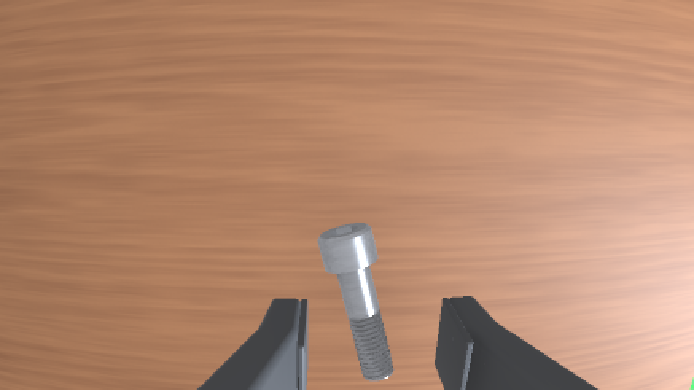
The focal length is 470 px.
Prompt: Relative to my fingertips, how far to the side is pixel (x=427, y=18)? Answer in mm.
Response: 22 millimeters right.

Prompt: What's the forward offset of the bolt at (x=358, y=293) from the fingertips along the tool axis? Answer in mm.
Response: Roughly 19 millimeters.

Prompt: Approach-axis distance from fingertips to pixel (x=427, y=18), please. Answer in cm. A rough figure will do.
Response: Roughly 4 centimeters.

